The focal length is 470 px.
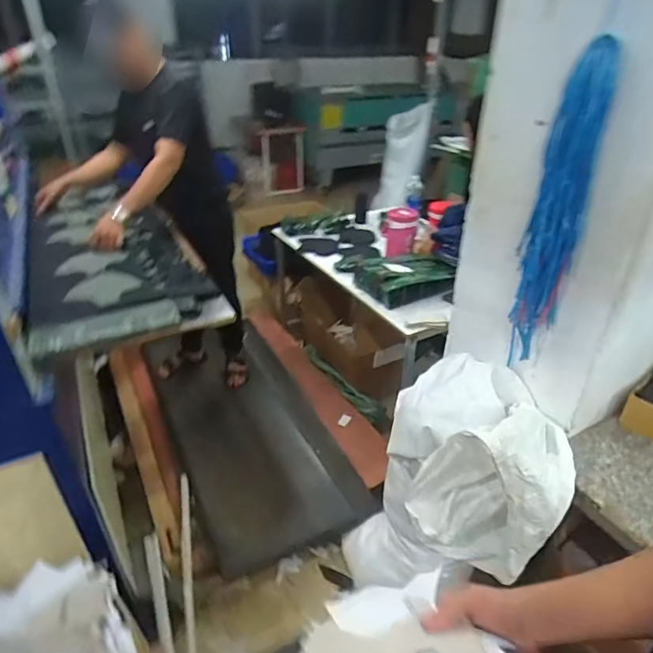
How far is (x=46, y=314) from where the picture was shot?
1323 mm

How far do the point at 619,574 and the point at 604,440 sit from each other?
92.1 cm

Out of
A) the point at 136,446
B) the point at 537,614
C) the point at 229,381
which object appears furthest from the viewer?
the point at 229,381

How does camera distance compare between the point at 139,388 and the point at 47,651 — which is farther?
the point at 139,388

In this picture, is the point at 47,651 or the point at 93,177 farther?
the point at 93,177

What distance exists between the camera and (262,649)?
1.576 m

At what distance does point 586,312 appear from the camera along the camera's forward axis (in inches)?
47.33

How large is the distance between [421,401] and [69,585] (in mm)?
995

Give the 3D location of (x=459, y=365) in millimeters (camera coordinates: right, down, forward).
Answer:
(373, 108, 1320)

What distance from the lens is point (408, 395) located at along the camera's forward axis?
4.460 ft

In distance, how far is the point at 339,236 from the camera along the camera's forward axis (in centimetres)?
261.8

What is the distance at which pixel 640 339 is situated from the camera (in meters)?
1.421

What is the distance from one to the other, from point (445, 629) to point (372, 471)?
1.634 metres

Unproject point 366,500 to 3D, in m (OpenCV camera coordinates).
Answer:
(0.156, 0.678, 1.841)

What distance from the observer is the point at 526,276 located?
3.756ft

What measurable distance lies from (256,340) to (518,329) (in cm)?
182.0

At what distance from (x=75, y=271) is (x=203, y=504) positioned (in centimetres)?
95.2

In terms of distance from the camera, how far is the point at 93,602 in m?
1.152

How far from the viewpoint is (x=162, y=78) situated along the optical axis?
6.680 feet

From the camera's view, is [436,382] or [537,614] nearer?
[537,614]

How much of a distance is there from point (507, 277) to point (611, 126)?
22.69 inches

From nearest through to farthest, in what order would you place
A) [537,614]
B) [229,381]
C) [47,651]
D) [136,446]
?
[537,614] < [47,651] < [136,446] < [229,381]

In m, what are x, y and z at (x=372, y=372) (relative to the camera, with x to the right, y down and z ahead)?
(0.243, 0.239, 2.468)
